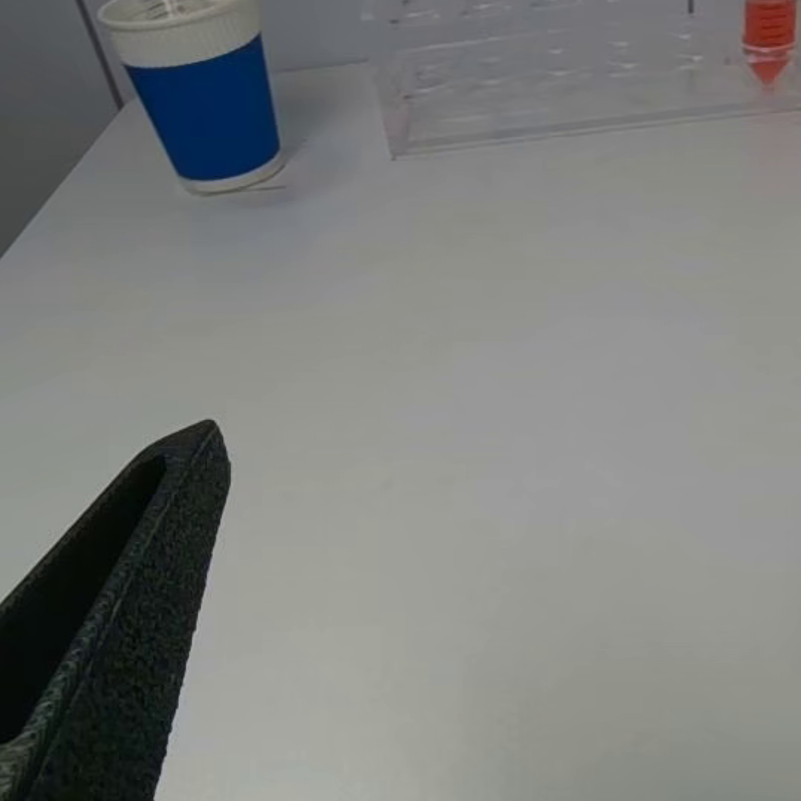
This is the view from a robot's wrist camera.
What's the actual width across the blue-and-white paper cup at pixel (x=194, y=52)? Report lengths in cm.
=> Close to 6.5 centimetres.
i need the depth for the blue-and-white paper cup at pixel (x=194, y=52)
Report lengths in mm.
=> Looks like 471 millimetres.
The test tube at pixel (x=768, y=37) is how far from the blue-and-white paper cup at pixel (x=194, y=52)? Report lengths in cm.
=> Somewhere around 29.4 centimetres.
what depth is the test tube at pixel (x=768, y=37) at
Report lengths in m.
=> Looks like 0.504 metres.
